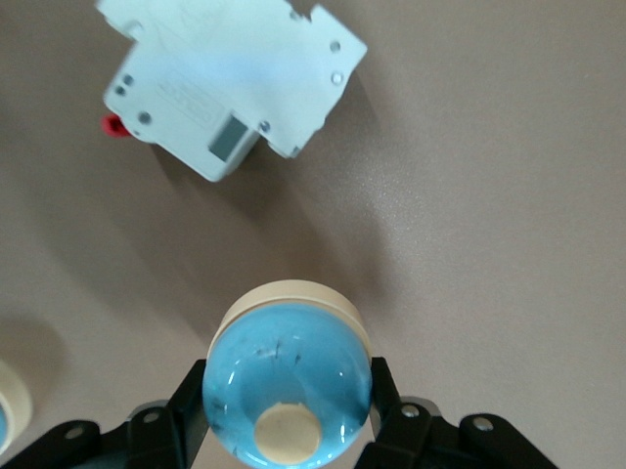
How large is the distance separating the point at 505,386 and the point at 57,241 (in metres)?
0.23

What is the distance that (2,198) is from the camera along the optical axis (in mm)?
163

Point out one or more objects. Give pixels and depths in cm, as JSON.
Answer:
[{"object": "blue bell", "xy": [287, 382], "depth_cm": 11.4}, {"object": "grey breaker", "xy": [226, 84], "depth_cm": 11.9}]

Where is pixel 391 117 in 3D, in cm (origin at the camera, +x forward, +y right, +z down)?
(15.7, 3.2, -4.9)

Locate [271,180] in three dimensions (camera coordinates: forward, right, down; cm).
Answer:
(16.3, -1.9, -2.4)

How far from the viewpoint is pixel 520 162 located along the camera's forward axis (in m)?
0.16

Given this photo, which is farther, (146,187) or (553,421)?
(553,421)

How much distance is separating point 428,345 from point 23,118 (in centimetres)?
20.7

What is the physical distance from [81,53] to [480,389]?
239 mm

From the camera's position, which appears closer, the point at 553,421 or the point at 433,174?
the point at 433,174

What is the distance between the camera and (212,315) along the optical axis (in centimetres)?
18.1

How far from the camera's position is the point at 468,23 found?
0.15 m

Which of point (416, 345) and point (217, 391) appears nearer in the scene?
point (217, 391)

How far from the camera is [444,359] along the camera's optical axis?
0.19 metres

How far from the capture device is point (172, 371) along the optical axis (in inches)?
7.43

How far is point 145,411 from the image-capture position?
112 mm

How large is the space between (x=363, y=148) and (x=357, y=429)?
107mm

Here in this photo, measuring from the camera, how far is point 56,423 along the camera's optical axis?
0.20 m
